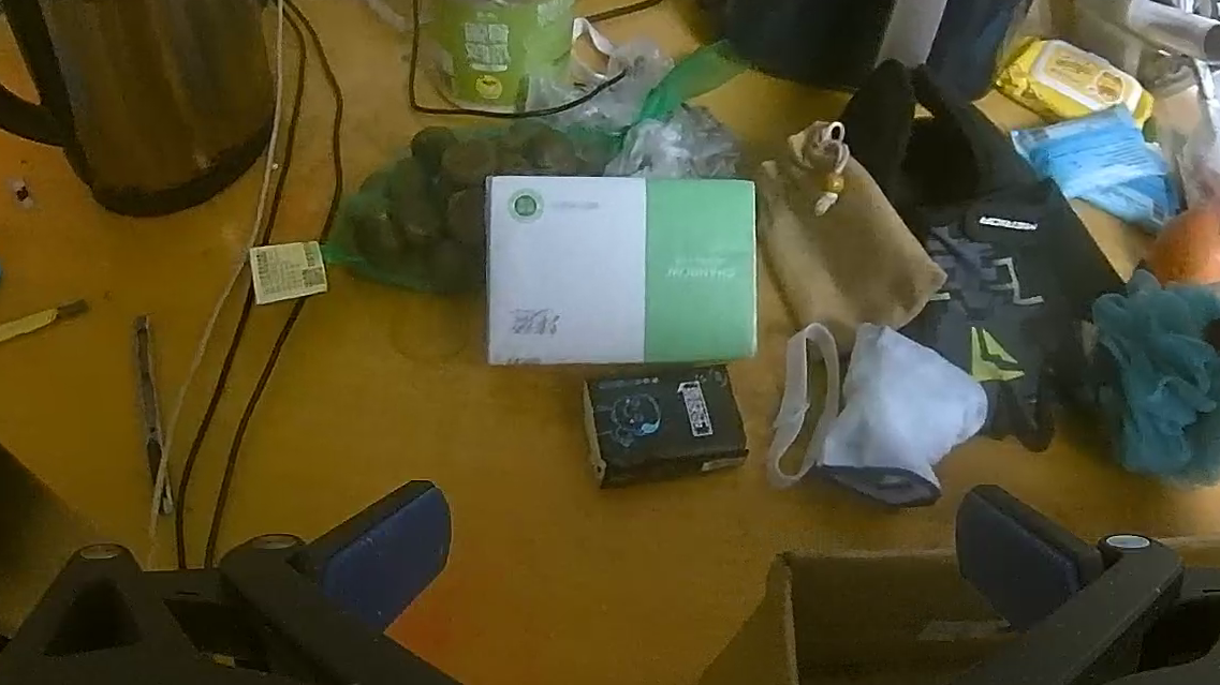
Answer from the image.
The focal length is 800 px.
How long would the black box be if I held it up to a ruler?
7.2 centimetres.

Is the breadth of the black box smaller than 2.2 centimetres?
No.

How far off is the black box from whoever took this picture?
36.0 centimetres.

